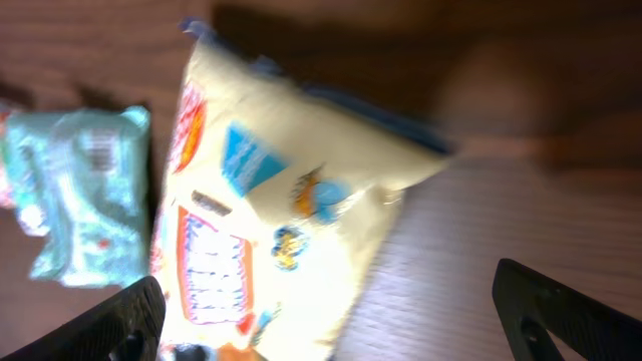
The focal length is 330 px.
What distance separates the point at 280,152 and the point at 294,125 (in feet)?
0.034

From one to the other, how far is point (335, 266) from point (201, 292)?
0.072m

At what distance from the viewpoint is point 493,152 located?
5.09 inches

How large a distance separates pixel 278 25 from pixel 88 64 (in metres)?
0.140

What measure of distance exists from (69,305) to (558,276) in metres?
0.378

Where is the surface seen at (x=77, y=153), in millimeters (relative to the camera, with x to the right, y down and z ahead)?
(-138, -14, 185)

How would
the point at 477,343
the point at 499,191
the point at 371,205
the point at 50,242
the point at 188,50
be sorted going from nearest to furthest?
the point at 371,205
the point at 499,191
the point at 477,343
the point at 188,50
the point at 50,242

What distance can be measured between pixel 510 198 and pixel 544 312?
68 mm

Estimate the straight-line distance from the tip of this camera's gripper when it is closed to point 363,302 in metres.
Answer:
0.086

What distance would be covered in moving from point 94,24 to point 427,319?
0.252m

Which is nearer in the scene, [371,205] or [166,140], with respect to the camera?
[371,205]

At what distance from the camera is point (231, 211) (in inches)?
4.88

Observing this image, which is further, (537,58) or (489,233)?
(489,233)

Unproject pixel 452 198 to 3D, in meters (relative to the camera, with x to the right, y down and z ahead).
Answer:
(0.058, 0.008, 0.140)

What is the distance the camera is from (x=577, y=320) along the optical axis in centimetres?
6.5

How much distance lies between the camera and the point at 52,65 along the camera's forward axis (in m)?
0.221

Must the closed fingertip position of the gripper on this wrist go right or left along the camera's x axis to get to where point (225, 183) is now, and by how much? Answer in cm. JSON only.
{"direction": "left", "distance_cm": 3.4}

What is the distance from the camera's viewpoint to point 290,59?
0.500ft

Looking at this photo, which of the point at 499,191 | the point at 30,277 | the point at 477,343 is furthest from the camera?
the point at 30,277

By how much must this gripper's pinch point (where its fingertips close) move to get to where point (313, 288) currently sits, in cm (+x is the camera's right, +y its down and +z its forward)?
(-0.2, 0.7, 3.1)

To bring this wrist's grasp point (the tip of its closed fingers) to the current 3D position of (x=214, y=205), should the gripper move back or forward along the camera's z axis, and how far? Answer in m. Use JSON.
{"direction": "forward", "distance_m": 0.033}

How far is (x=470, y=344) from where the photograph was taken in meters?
0.154

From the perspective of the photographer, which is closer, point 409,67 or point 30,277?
point 409,67

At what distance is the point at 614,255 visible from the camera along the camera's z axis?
0.122 meters

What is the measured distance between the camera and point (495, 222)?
0.136 m

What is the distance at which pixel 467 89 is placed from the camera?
0.127m

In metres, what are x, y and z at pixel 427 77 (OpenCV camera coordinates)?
(0.044, -0.041, 0.131)
